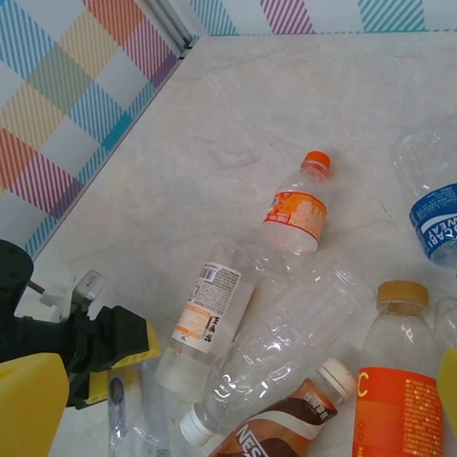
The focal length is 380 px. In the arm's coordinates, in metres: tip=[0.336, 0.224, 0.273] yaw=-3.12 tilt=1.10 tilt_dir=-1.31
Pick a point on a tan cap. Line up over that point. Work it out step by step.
Tan cap: pixel (403, 292)
Where the gripper would land: (382, 434)
Error right in the image ≈ 0.034 m
Error up in the image ≈ 0.099 m
Image right, in the arm's axes = (cos(yaw), sin(yaw)) = (cos(-3.12), sin(-3.12)) = (-1.000, -0.022)
Image up, in the arm's axes = (-sin(yaw), cos(yaw)) = (0.022, -1.000)
Move = error right * image right + error up * image up = 0.034 * (-1.000, -0.022) + 0.099 * (0.022, -1.000) = (-0.032, -0.100) m
New position = tip + move = (0.336, 0.224) + (-0.032, -0.100) = (0.304, 0.124) m
Distance to move = sqrt((-0.032)^2 + (-0.100)^2) = 0.105 m
Lined up before the move (within 0.02 m)? 0.105 >= 0.02, so no
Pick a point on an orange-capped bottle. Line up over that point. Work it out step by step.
Orange-capped bottle: pixel (299, 205)
Where the gripper would land: (382, 434)
Error right in the image ≈ -0.040 m
Error up in the image ≈ 0.205 m
Image right, in the arm's axes = (cos(yaw), sin(yaw)) = (cos(-3.12), sin(-3.12)) = (-1.000, -0.022)
Image up, in the arm's axes = (-sin(yaw), cos(yaw)) = (0.022, -1.000)
Move = error right * image right + error up * image up = -0.040 * (-1.000, -0.022) + 0.205 * (0.022, -1.000) = (0.045, -0.204) m
New position = tip + move = (0.336, 0.224) + (0.045, -0.204) = (0.381, 0.020) m
Distance to move = sqrt(0.045^2 + (-0.204)^2) = 0.209 m
Lined up before the move (within 0.02 m)? 0.209 >= 0.02, so no
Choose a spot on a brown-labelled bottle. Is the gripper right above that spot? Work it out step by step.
Brown-labelled bottle: pixel (283, 424)
Where the gripper would land: (382, 434)
Error right in the image ≈ -0.074 m
Error up in the image ≈ 0.012 m
Image right, in the arm's axes = (cos(yaw), sin(yaw)) = (cos(-3.12), sin(-3.12)) = (-1.000, -0.022)
Image up, in the arm's axes = (-sin(yaw), cos(yaw)) = (0.022, -1.000)
Move = error right * image right + error up * image up = -0.074 * (-1.000, -0.022) + 0.012 * (0.022, -1.000) = (0.074, -0.010) m
New position = tip + move = (0.336, 0.224) + (0.074, -0.010) = (0.410, 0.214) m
Distance to move = sqrt(0.074^2 + (-0.010)^2) = 0.075 m
Lined up (within 0.02 m)? 0.075 >= 0.02, so no
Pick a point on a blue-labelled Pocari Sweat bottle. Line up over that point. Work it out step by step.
Blue-labelled Pocari Sweat bottle: pixel (454, 219)
Where the gripper would land: (382, 434)
Error right in the image ≈ 0.083 m
Error up in the image ≈ 0.140 m
Image right, in the arm's axes = (cos(yaw), sin(yaw)) = (cos(-3.12), sin(-3.12)) = (-1.000, -0.022)
Image up, in the arm's axes = (-sin(yaw), cos(yaw)) = (0.022, -1.000)
Move = error right * image right + error up * image up = 0.083 * (-1.000, -0.022) + 0.140 * (0.022, -1.000) = (-0.080, -0.142) m
New position = tip + move = (0.336, 0.224) + (-0.080, -0.142) = (0.256, 0.082) m
Distance to move = sqrt((-0.080)^2 + (-0.142)^2) = 0.163 m
Lined up before the move (within 0.02 m)? 0.163 >= 0.02, so no
